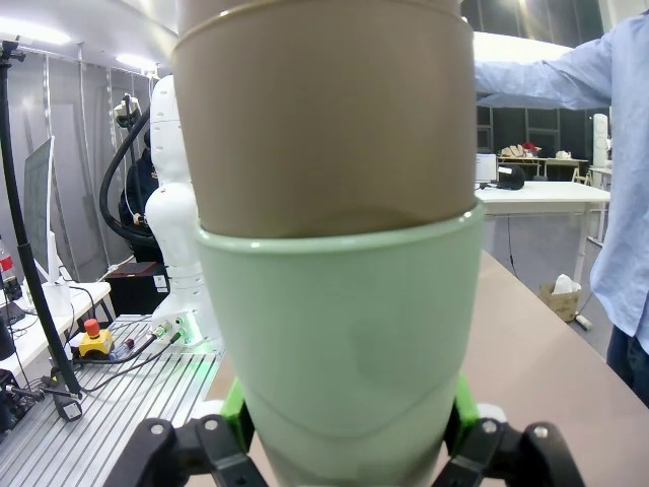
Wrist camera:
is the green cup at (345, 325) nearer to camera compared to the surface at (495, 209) Yep
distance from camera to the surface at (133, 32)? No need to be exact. 3078 mm
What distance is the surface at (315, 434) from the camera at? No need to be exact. 80 mm
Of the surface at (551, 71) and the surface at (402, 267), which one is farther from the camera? The surface at (551, 71)
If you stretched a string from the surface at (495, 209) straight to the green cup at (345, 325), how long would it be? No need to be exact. 1838 mm
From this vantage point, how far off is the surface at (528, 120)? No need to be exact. 6016 mm
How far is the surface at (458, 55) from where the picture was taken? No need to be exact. 58 mm
